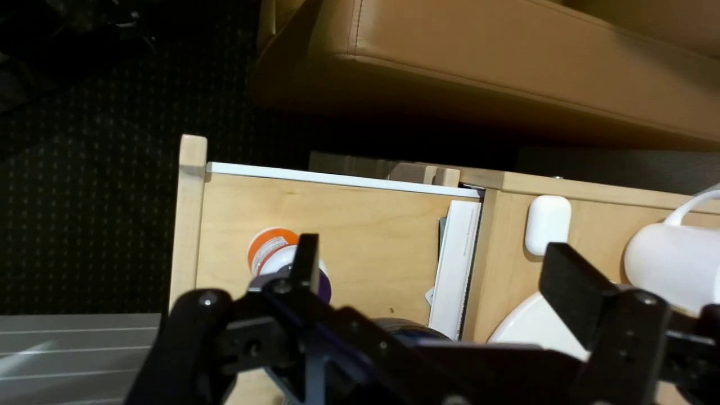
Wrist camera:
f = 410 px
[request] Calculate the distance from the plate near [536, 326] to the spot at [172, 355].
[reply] 41.9cm
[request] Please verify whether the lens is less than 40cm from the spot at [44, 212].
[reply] no
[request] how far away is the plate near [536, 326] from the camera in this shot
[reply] 42.9cm
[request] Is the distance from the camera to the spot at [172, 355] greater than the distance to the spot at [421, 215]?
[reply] no
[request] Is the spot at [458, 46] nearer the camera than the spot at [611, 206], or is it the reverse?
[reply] the spot at [458, 46]
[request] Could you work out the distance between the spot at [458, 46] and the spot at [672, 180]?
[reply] 65.5cm
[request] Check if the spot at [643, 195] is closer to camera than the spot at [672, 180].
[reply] yes
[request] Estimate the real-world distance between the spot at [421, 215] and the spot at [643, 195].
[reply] 25.9cm
